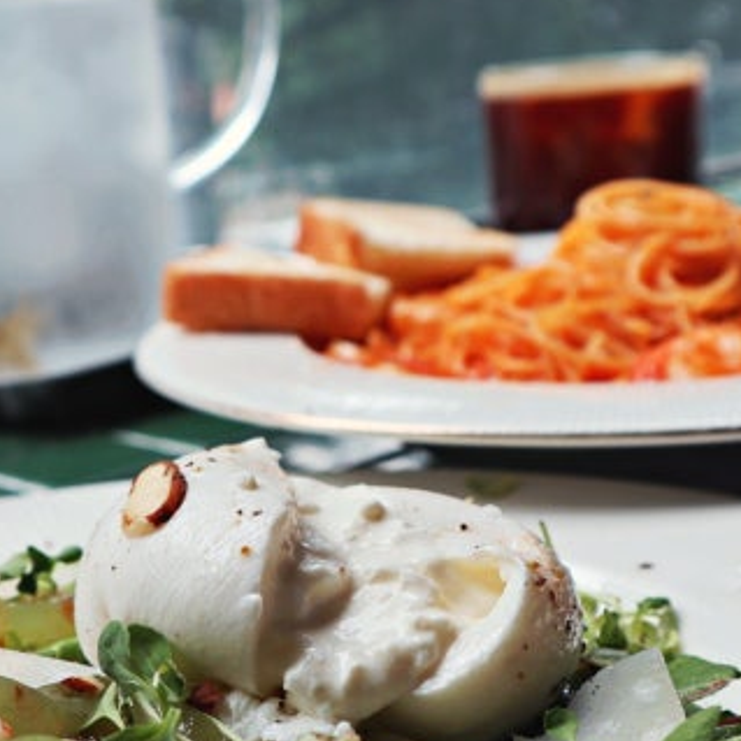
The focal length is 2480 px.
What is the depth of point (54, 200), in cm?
74.3
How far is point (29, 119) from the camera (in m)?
0.733
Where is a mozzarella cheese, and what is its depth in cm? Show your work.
Pixel: (342, 595)
Edge pixels: (87, 544), (574, 646)
Apparent size = sqrt((574 - 87)^2 + (646 - 544)^2) = 498 px
True size ≈ 9.0 cm
Depth = focal length * true size / apparent size = 2480 * 9.0 / 498 = 44.8 cm
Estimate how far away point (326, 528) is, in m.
0.462
